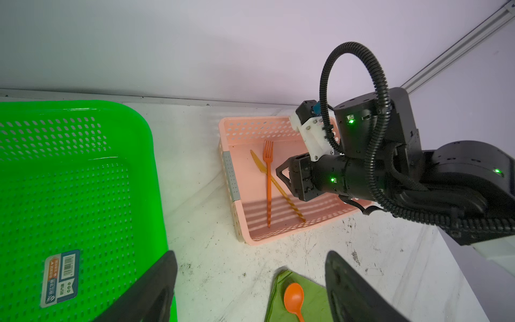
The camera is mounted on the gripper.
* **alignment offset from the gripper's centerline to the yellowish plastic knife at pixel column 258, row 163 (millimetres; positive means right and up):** [16, -103]
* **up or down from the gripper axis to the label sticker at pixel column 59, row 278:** down
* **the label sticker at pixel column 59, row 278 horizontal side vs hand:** left
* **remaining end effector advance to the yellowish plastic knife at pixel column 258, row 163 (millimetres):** 299
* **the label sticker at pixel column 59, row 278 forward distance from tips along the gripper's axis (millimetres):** 86
